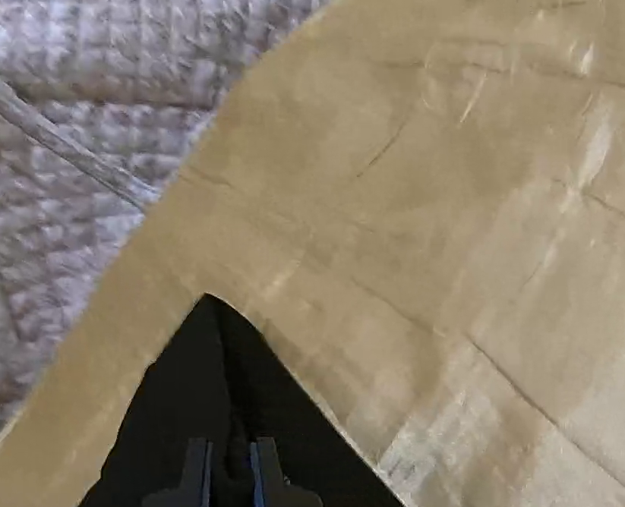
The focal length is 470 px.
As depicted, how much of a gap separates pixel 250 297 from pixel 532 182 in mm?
164

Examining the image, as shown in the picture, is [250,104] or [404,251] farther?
[250,104]

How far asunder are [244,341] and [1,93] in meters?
0.392

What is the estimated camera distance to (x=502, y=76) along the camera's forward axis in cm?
22.9

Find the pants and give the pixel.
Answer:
(213, 388)

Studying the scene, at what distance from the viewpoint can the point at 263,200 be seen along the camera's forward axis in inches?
12.44

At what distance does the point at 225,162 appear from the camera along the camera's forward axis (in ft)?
1.266

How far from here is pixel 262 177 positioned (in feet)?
1.094

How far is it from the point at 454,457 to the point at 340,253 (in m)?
0.121

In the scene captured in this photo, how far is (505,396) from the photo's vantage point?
5.48 inches

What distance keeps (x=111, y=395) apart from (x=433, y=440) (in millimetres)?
260

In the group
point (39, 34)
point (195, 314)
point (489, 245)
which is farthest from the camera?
point (39, 34)

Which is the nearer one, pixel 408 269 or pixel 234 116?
pixel 408 269

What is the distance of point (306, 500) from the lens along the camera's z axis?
87 mm

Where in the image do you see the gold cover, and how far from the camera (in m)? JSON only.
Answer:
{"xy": [534, 203], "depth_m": 0.175}

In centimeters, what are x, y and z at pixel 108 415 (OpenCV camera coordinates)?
(-14.8, 11.7, 30.3)

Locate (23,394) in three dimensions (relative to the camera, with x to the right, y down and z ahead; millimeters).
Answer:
(-352, 165, 475)

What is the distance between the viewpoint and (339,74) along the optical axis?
344mm

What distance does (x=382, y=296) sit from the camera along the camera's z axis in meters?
0.200
